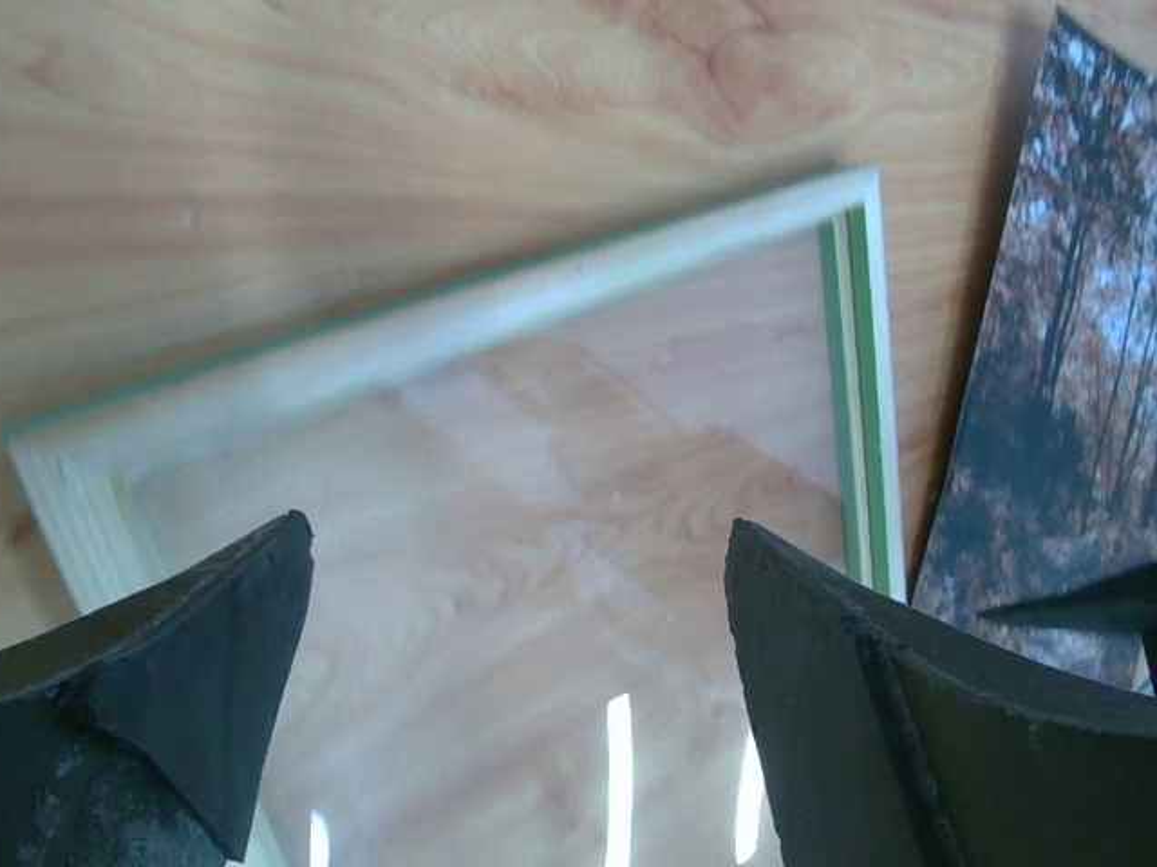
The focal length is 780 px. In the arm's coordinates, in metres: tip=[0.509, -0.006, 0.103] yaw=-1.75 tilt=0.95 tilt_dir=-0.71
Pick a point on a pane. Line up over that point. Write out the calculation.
Pane: at (521, 488)
Spot straight below the gripper: (334, 473)
Gap right in the picture ≈ 0.067 m
Gap up in the picture ≈ -0.010 m
Picture right, in the arm's axes = (cos(yaw), sin(yaw)) = (cos(-1.75), sin(-1.75)) = (-0.178, -0.984)
Picture up, in the arm's axes = (-sin(yaw), cos(yaw)) = (0.984, -0.178)
Move = gap right × picture right + gap up × picture up = 0.067 × (-0.178, -0.984) + (-0.010) × (0.984, -0.178) = (-0.022, -0.064) m
Target = tip + move = (0.509, -0.006) + (-0.022, -0.064) = (0.487, -0.070) m
Distance to move = √((-0.022)² + (-0.064)²) = 0.068 m
Lined up before moving (within 0.02 m)? 0.068 ≥ 0.02, so no
